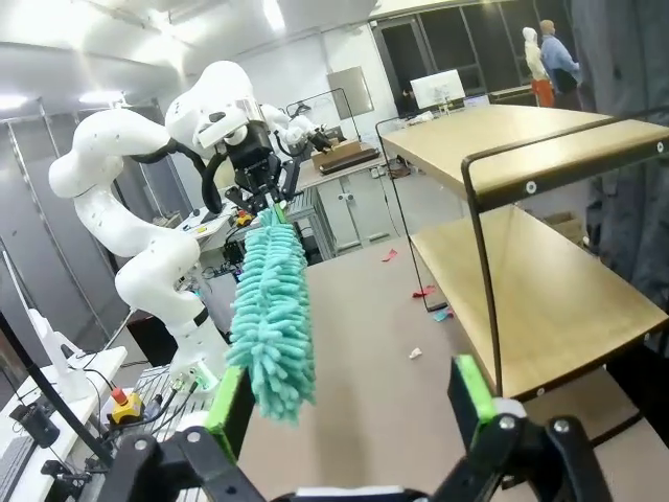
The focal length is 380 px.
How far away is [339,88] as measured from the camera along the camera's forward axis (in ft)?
18.229

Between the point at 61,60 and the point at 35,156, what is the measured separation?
1.202m

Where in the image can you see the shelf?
[501, 136]

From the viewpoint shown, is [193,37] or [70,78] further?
[193,37]

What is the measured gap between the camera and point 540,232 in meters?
0.500

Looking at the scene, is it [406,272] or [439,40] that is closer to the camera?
[406,272]

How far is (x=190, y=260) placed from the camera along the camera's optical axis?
0.904 meters

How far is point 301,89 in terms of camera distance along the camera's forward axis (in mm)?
5539

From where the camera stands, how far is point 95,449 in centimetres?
55.2

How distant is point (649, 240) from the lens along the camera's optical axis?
42.6cm

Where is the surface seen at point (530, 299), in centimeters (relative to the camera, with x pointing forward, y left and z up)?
(38.2, -21.9, -4.3)

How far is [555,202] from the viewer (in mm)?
2678

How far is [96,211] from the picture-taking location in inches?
30.81

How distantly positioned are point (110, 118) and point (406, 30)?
622.2cm

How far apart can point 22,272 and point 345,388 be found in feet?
11.911

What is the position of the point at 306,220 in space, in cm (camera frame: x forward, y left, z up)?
(240.2, 18.4, 26.4)

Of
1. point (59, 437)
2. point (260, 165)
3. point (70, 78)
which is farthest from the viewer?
point (70, 78)

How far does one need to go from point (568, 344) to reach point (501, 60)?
7115 mm
